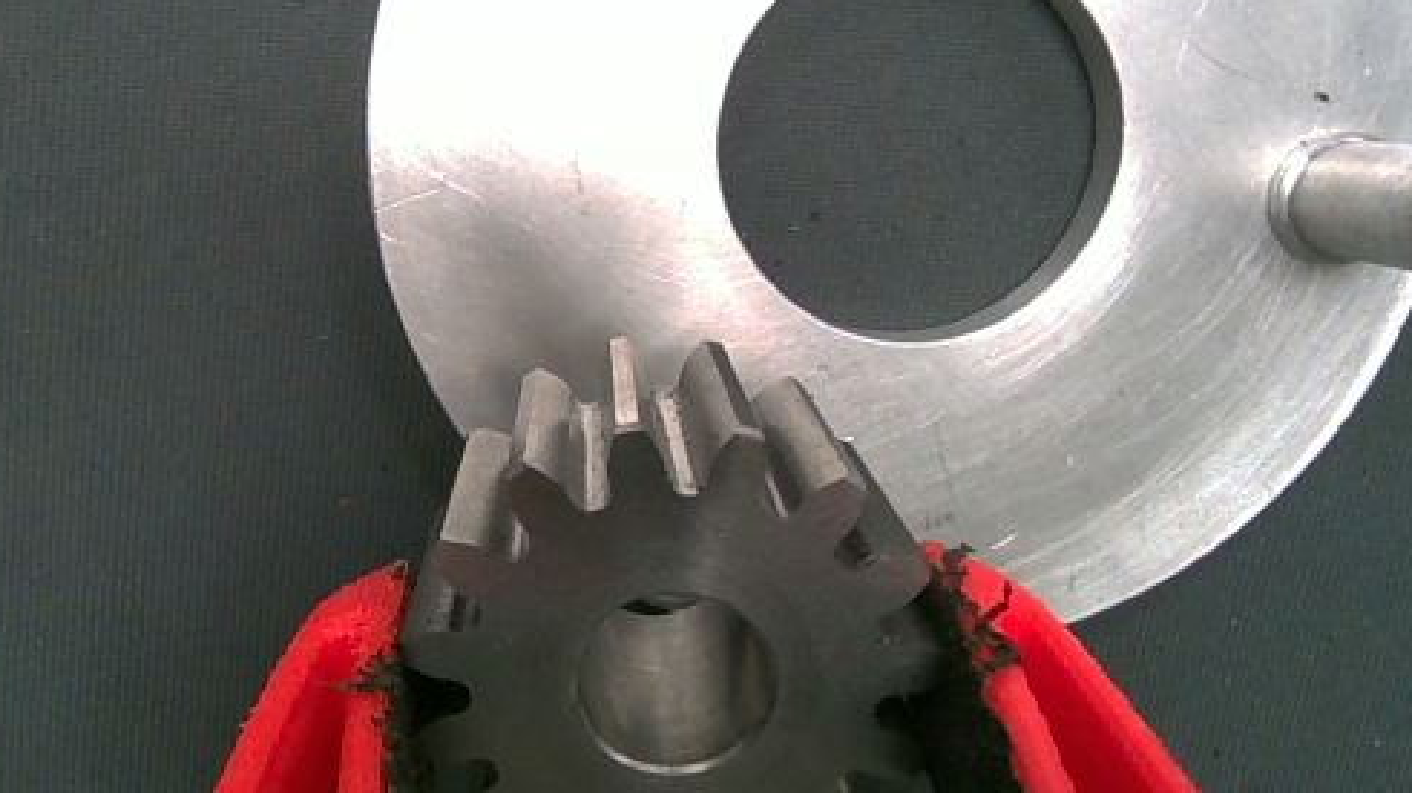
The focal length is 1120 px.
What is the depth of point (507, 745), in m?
0.084
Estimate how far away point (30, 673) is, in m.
0.158
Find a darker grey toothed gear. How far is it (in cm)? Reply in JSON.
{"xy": [668, 584], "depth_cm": 8.1}
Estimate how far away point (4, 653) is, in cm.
15.7
